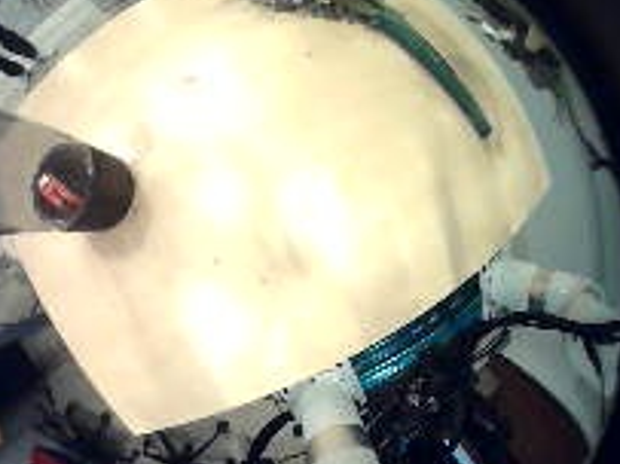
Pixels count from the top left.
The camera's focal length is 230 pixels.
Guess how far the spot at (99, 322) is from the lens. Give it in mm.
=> It's roughly 238 millimetres from the lens.
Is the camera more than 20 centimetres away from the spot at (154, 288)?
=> Yes
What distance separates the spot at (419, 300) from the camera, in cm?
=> Looks like 36.0 centimetres.
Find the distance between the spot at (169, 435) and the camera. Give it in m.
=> The spot at (169, 435) sits about 0.910 metres away.
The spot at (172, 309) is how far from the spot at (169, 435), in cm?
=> Close to 152.0 centimetres.
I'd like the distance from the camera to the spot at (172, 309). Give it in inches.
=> It's about 10.7 inches away.
